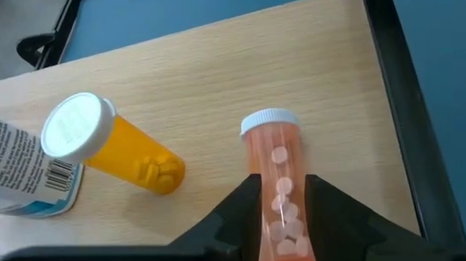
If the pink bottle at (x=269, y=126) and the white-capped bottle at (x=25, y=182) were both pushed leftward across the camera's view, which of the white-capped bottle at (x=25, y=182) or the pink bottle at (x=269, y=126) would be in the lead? The white-capped bottle.
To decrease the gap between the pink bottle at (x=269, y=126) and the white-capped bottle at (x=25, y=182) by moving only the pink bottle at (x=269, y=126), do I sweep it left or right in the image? Left.
